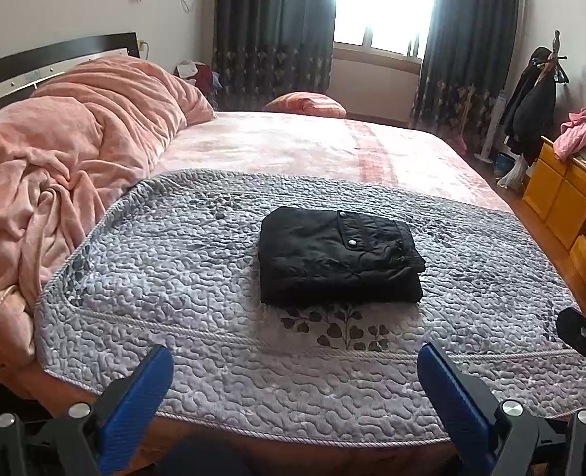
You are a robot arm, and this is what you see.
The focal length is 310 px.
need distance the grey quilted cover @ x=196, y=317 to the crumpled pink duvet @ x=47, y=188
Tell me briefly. Roughly 45.9 centimeters.
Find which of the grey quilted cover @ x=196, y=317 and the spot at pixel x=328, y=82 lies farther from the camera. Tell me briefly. The spot at pixel x=328, y=82.
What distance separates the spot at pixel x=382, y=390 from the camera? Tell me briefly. 42.6 centimeters.
